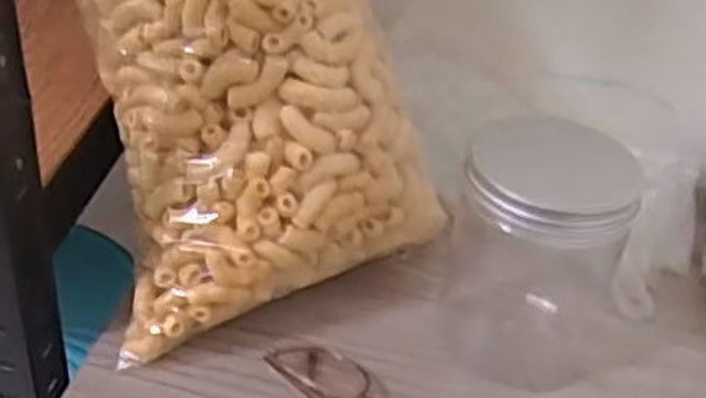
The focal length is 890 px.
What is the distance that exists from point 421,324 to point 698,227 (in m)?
0.227

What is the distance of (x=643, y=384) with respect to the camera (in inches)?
21.49

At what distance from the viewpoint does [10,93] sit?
43.0 cm

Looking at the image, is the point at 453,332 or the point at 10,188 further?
the point at 453,332

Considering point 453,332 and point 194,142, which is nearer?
point 194,142

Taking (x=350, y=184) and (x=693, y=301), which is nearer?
(x=350, y=184)

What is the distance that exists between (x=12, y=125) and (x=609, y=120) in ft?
1.544

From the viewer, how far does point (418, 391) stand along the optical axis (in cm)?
52.2

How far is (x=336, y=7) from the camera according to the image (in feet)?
1.662

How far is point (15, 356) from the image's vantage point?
1.661 feet

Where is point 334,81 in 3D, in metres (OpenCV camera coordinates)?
(-0.011, -0.065, 0.499)

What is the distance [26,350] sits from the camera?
1.663ft

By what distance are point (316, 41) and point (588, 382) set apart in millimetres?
251

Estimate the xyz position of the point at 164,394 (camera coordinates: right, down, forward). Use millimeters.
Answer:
(-107, 110, 499)

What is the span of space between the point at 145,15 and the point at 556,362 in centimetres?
31.3

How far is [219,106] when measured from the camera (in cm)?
49.7

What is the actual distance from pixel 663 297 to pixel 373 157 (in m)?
0.224

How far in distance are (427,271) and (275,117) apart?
0.163 m

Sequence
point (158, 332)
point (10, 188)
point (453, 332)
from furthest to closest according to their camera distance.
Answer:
point (453, 332)
point (158, 332)
point (10, 188)

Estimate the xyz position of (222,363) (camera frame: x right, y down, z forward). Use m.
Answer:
(-0.077, 0.096, 0.520)

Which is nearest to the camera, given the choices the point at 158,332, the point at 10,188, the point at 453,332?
the point at 10,188

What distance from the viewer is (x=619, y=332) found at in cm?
57.7

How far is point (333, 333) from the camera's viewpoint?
55.1 cm
